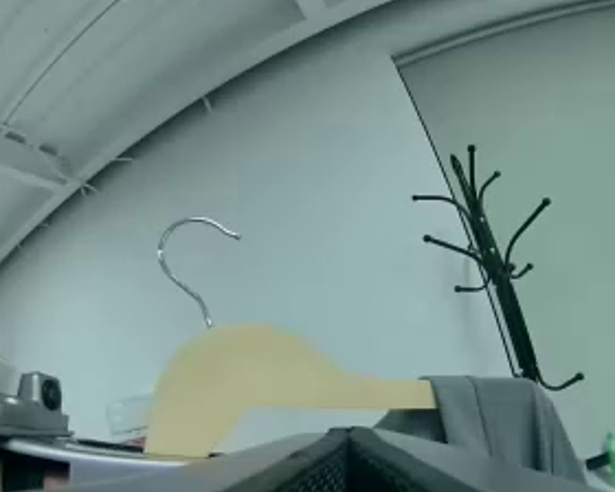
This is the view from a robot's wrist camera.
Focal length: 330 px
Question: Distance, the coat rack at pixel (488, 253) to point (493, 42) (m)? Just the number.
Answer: 1.24

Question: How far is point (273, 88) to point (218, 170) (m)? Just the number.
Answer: 0.49

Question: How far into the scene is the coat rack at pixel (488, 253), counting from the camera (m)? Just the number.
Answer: 0.83

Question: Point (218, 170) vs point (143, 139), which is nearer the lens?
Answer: point (218, 170)

